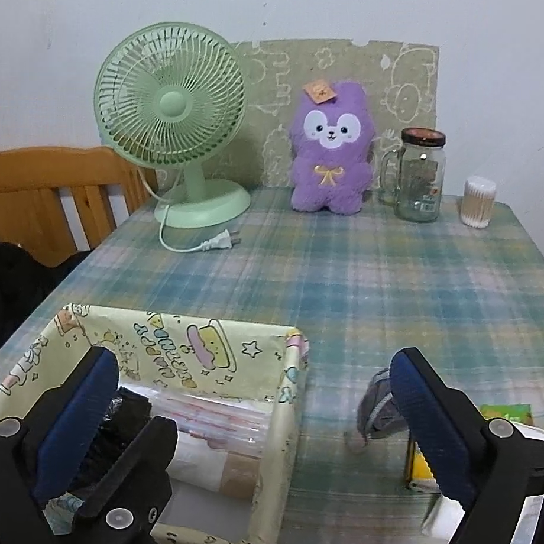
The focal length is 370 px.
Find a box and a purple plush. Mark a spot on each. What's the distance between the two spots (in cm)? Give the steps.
Box: at (196, 342), depth ≈ 25.9 cm
Purple plush: at (331, 151), depth ≈ 54.7 cm
Gap in the image plane ≈ 27.6 cm
Depth gap = 54.7 − 25.9 = 28.8 cm
Total distance = √(gap in the image plane² + depth gap²) = √(27.6² + 28.8²) = 39.9 cm
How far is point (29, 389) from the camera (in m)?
0.220
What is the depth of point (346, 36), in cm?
52.8
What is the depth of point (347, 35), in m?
0.526
